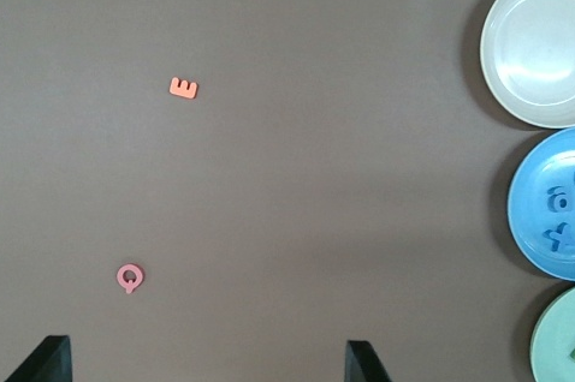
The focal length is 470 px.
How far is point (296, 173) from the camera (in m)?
0.598
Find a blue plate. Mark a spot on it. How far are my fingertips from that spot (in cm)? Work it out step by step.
Where the fingertips would meet: pixel (209, 362), depth ≈ 16.4 cm
Blue plate: pixel (564, 187), depth ≈ 58.8 cm
Forward = object depth − fingertip depth = 58.8 − 16.4 = 42.4 cm
Right of the fingertips ≈ 42.6 cm
Down from the fingertips ≈ -6.0 cm
Total distance = √(forward² + right² + down²) = √(42.4² + 42.6² + (-6.0)²) = 60.4 cm
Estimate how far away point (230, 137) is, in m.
0.595
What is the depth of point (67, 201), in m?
0.605
